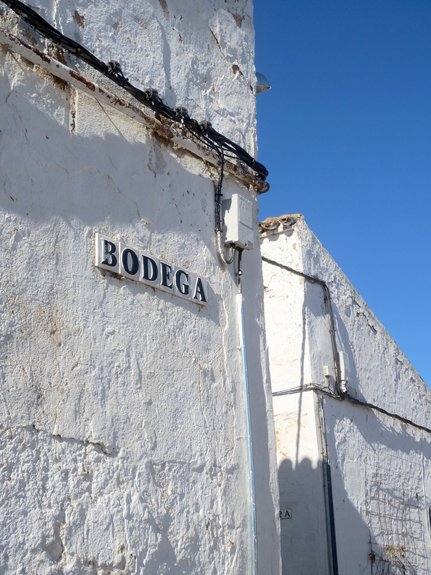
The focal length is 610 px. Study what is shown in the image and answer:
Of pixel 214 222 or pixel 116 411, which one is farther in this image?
pixel 214 222

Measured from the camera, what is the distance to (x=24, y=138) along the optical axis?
10.1 ft

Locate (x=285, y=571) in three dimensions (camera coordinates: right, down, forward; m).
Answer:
(0.68, 2.75, 5.93)

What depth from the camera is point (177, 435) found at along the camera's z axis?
348 cm

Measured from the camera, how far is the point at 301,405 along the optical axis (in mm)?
6309

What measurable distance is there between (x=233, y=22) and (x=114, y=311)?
113 inches

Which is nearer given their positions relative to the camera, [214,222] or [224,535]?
[224,535]

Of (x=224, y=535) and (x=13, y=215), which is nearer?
(x=13, y=215)

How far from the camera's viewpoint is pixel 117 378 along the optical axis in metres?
3.21

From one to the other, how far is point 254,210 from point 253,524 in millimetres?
2294

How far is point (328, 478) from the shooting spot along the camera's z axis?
598 cm

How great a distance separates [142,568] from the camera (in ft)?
9.98

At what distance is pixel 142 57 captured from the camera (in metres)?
4.02

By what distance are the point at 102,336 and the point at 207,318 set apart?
0.93 metres

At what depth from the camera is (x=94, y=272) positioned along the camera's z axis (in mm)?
3256

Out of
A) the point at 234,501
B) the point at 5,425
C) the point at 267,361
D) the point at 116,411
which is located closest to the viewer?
the point at 5,425

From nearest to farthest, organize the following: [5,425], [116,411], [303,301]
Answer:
[5,425] → [116,411] → [303,301]

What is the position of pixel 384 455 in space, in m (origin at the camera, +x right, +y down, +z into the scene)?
(1.97, 1.96, 7.12)

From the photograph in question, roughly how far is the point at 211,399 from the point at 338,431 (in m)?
3.07

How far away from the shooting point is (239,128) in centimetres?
479

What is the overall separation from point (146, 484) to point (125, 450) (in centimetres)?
23

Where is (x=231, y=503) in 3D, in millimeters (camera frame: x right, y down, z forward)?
(97, 1310, 3703)

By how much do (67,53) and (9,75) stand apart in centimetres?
49
